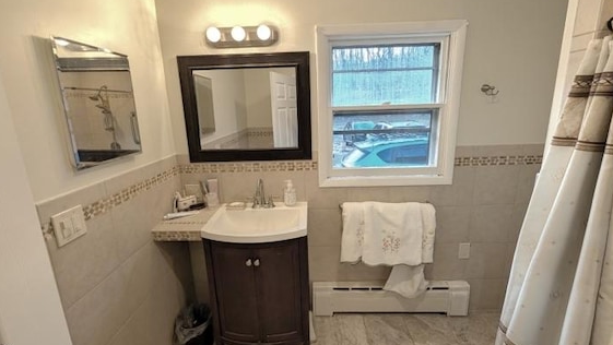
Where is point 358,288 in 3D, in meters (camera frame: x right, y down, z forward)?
(0.38, 0.84, 2.03)

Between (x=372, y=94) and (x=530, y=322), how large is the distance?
1.38 metres

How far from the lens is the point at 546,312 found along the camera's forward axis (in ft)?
2.87

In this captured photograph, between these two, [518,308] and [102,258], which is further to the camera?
[102,258]

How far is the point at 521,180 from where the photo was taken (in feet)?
6.00

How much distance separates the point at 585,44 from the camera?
2.62 feet

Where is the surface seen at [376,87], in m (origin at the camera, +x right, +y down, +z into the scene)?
(0.46, -0.56, 1.80)

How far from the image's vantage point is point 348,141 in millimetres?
1887

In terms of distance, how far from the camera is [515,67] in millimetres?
1654

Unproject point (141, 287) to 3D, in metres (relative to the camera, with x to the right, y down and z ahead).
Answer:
(-0.85, 0.59, 1.42)

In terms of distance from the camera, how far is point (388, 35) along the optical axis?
5.42 feet

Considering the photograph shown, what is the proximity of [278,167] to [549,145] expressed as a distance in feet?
4.46

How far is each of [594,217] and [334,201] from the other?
130 cm

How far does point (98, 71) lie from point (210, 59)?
67cm

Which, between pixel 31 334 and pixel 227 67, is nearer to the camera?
pixel 31 334

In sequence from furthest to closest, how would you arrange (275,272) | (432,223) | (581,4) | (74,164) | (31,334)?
(432,223)
(275,272)
(74,164)
(581,4)
(31,334)

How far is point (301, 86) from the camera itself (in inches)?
66.6

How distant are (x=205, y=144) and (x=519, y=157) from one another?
81.1 inches

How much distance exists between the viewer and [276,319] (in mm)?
1593

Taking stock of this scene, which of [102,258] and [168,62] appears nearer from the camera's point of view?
[102,258]

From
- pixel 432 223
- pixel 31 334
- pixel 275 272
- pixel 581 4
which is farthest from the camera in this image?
pixel 432 223

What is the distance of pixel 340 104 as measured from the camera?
1.81 m

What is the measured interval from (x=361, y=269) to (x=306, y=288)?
63 cm
